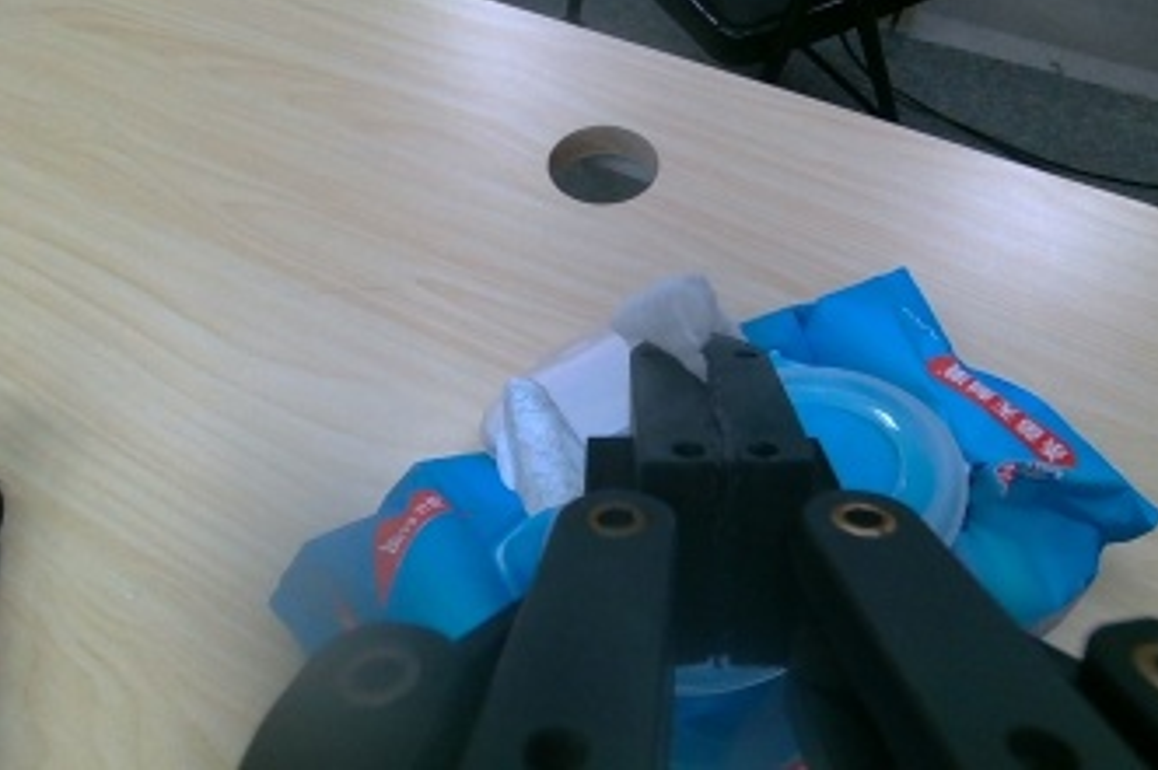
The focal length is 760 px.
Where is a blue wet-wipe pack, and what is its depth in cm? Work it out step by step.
Location: (1054, 505)
Edges: (821, 298), (1096, 573)
Size in the image = √((1096 - 821)² + (573 - 298)²) = 389 px
Real size ≈ 10.7 cm
Depth = focal length · real size / size in the image = 760 · 10.7 / 389 = 20.9 cm
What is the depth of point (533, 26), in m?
0.396
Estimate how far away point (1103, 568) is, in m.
0.242
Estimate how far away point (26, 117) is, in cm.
35.9
